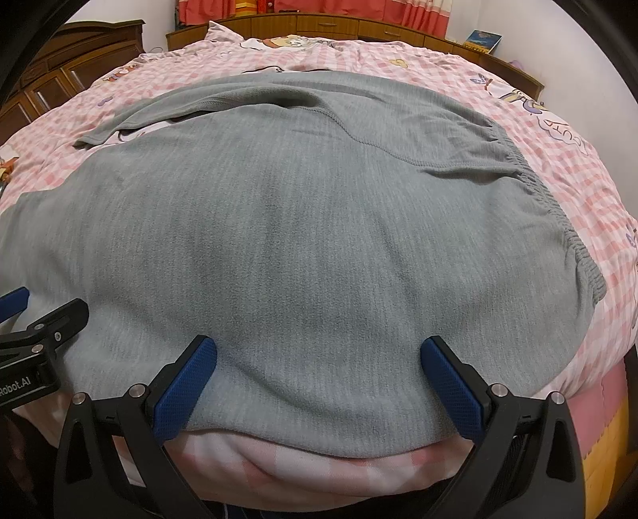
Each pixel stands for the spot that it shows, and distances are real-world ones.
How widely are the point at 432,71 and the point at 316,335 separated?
674 mm

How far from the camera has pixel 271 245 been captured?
0.337 feet

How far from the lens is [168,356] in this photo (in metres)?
0.092

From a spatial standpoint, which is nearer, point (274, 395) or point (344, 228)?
point (274, 395)

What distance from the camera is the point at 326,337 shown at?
3.81 inches

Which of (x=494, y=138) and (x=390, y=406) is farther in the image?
(x=494, y=138)

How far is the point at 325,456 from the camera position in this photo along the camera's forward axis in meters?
0.077

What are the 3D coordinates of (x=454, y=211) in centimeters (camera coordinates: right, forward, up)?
(8.3, 13.3, 3.4)

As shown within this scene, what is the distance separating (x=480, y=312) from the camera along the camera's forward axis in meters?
0.101

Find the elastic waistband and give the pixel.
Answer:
[558, 208]

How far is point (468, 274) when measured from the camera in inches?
4.24

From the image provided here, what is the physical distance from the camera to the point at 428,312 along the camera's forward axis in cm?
10.2

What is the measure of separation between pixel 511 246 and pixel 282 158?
0.471ft

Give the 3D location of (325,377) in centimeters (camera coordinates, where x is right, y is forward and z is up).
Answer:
(0.2, 9.1, -4.4)

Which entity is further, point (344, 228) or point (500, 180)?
point (500, 180)

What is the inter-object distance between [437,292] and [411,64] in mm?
622

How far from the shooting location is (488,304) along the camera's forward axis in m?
0.102

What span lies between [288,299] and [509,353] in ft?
0.366
